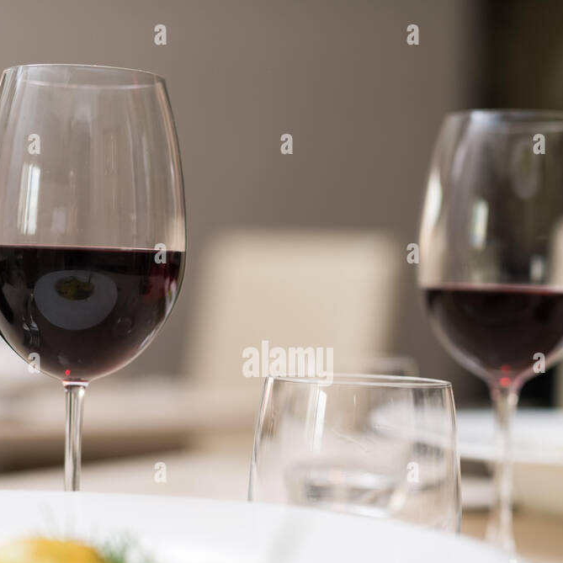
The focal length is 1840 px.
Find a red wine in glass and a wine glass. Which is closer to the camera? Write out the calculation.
Red wine in glass: at (78, 303), depth ≈ 78.5 cm
Wine glass: at (509, 254), depth ≈ 91.0 cm
Compare the depths: 78.5 < 91.0
Closer: red wine in glass
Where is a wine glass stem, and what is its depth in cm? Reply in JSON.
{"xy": [503, 469], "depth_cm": 91.4}
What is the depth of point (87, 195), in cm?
75.7
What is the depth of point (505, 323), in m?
0.917
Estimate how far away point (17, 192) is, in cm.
76.0
